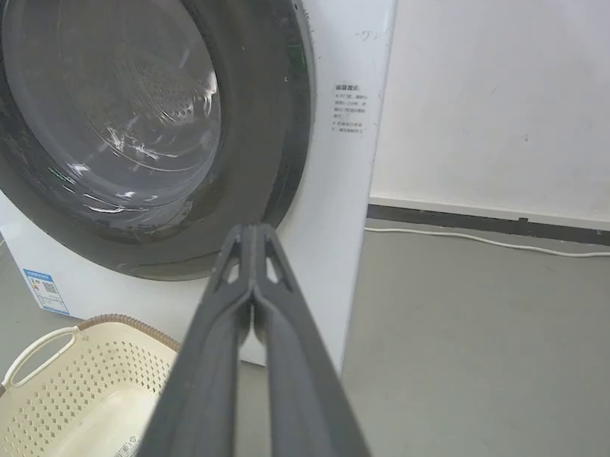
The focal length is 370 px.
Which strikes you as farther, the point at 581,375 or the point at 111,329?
the point at 581,375

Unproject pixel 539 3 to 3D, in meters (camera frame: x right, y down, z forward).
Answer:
(0.447, -0.432, 0.736)

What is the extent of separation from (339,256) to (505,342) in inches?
18.55

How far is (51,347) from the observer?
63.3 centimetres

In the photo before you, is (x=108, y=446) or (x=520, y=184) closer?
(x=108, y=446)

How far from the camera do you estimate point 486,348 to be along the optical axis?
0.73 meters

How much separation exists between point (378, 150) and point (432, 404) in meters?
0.58

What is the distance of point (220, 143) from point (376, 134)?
154 mm

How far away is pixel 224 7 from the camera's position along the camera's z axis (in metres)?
0.29

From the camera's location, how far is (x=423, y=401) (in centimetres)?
63.9

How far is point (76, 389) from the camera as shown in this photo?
20.68 inches

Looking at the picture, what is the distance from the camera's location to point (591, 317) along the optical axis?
804 mm

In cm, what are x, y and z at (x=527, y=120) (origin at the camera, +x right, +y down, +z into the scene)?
(48.0, -23.6, 85.9)

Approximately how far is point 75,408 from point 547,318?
0.89m

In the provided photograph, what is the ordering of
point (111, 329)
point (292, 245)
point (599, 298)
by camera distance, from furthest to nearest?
point (599, 298)
point (111, 329)
point (292, 245)

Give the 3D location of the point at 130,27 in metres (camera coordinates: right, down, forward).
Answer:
(-0.192, -0.225, 0.368)

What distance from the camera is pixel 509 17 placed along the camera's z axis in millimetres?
757

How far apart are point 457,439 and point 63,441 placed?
599 mm

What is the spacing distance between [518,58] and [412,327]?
0.59 meters

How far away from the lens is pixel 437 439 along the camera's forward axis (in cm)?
59.1

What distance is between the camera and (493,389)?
664mm

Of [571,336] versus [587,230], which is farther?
[587,230]

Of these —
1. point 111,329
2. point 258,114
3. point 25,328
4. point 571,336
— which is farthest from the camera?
point 571,336
